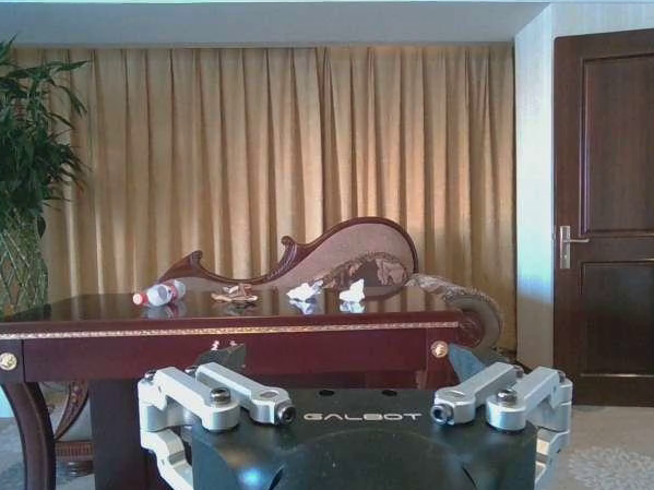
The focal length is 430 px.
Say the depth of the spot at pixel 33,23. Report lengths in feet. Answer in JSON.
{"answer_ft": 8.4}
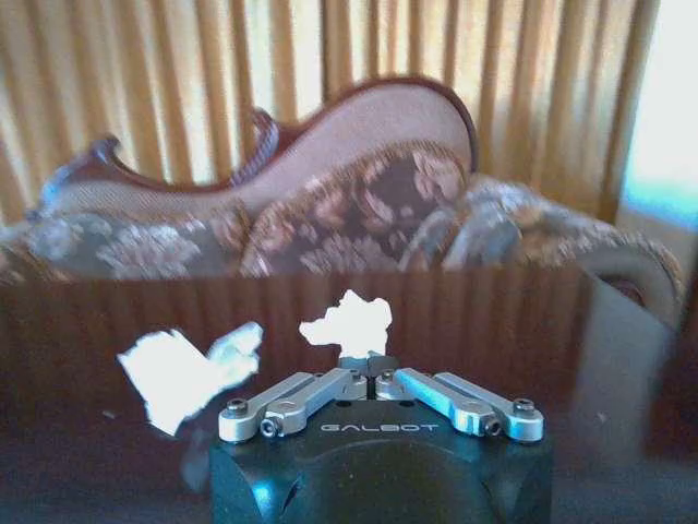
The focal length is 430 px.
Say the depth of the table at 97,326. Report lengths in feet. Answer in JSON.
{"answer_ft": 1.3}
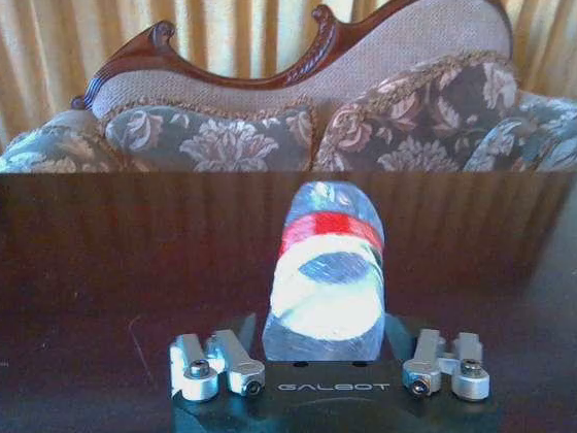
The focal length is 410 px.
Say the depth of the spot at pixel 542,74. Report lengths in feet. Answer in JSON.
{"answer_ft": 7.5}
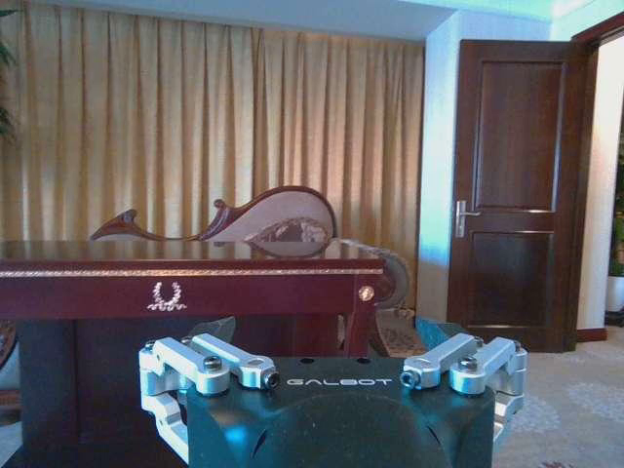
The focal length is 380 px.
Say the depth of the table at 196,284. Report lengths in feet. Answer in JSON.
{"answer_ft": 3.3}
